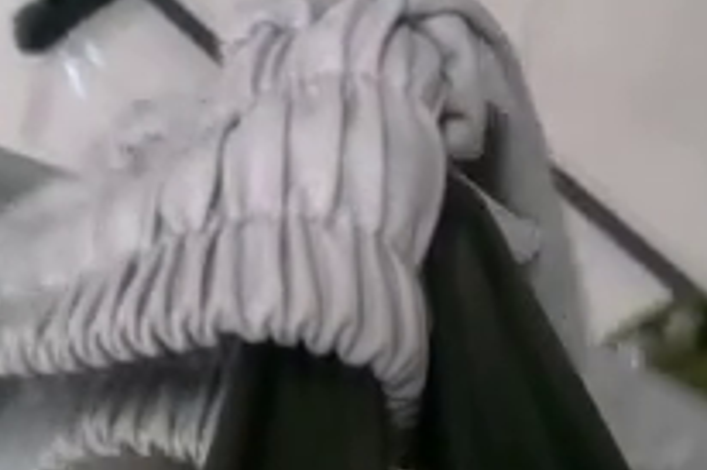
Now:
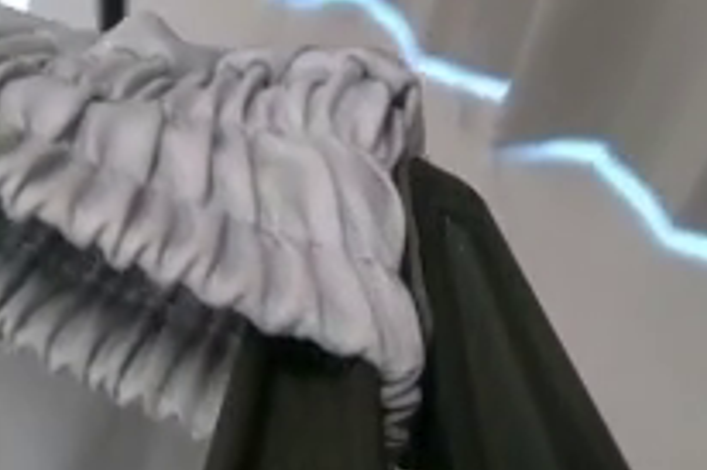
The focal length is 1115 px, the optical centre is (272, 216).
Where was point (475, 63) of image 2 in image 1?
out of view
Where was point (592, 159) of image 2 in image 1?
out of view
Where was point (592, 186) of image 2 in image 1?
out of view
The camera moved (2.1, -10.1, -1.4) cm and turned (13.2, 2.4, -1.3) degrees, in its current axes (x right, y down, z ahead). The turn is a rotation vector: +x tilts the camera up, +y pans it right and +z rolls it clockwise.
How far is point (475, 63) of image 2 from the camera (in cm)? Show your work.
In image 1: out of view, so can't triangulate
Estimated depth ≈ 150.7 cm
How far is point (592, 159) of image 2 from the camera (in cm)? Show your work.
In image 1: out of view, so can't triangulate
Estimated depth ≈ 145.3 cm
